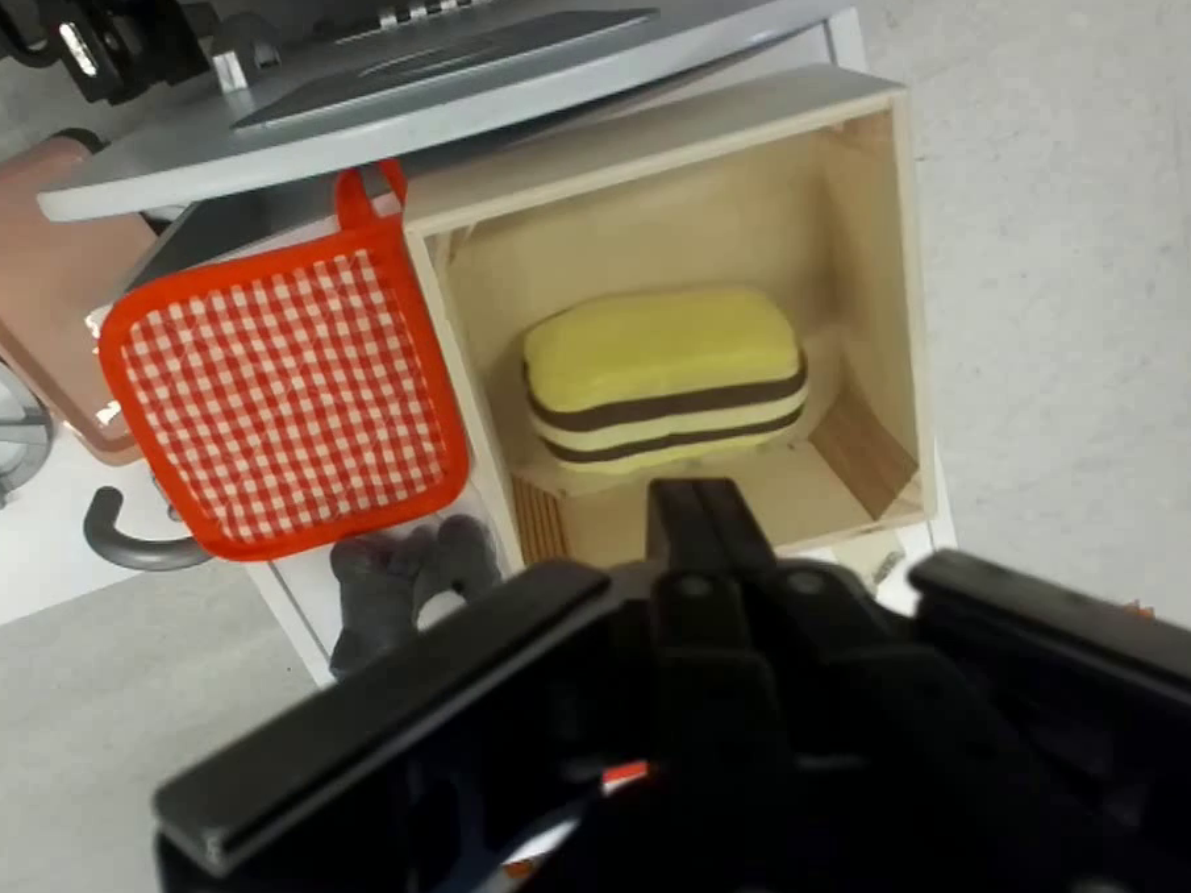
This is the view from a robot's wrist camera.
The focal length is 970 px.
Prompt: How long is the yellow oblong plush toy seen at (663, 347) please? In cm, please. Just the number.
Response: 8

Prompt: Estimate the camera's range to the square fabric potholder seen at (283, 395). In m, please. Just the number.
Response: 0.33

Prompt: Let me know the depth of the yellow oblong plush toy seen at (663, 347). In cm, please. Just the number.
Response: 29

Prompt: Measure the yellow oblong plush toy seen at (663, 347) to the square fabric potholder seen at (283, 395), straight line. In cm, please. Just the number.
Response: 13

